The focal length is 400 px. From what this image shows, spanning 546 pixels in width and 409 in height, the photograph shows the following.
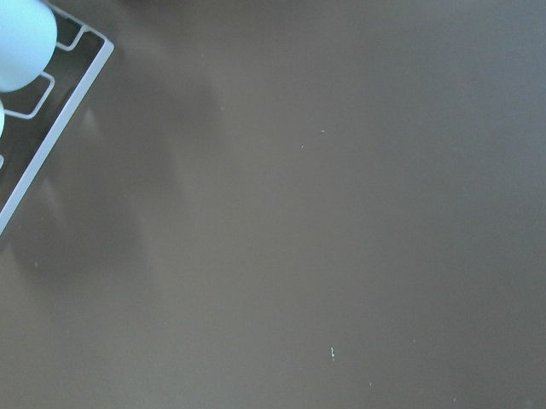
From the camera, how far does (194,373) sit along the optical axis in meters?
0.344

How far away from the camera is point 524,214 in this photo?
32.7cm

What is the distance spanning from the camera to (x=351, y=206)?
1.106ft

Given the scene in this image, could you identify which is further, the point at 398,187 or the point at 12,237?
the point at 12,237

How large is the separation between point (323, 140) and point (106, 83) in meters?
0.200

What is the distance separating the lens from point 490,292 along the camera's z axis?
0.328 metres

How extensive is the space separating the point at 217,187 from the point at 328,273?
0.398 ft

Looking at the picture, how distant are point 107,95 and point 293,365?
0.287 m

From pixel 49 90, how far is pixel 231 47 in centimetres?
16.6

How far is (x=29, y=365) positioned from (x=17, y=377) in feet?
0.053

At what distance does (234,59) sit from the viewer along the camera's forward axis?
13.63 inches

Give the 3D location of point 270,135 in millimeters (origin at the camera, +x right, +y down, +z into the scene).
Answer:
(-3, -61, 343)

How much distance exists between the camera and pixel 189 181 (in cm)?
34.7

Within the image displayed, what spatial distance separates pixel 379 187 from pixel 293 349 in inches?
6.15

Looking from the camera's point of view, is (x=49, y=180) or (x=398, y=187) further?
(x=49, y=180)

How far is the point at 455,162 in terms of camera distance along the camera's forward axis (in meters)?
0.332

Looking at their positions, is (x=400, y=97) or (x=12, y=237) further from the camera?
(x=12, y=237)

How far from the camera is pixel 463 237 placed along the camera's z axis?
330 mm

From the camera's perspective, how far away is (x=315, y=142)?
34.0cm

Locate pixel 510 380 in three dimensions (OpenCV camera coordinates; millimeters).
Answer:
(196, 144, 326)

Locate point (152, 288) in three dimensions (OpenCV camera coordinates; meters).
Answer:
(-0.106, 0.072, 0.348)
